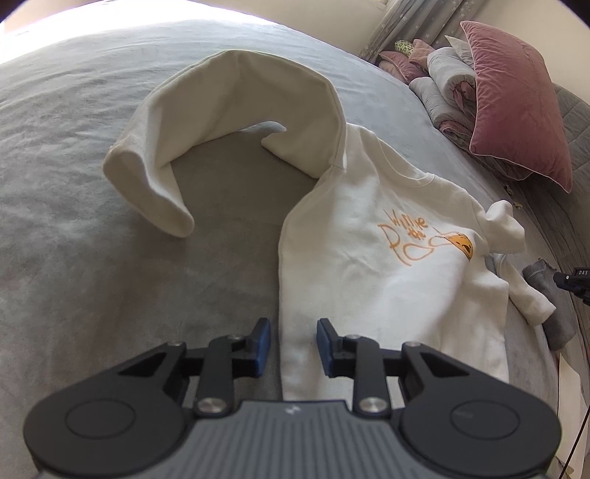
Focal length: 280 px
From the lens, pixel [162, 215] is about 151 mm away.
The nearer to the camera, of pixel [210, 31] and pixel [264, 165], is pixel [264, 165].
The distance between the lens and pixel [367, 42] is 1635 mm.
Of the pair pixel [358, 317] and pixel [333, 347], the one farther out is pixel [358, 317].
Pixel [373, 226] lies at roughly 263 mm from the camera.
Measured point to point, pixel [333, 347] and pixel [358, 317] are 82 mm apart.
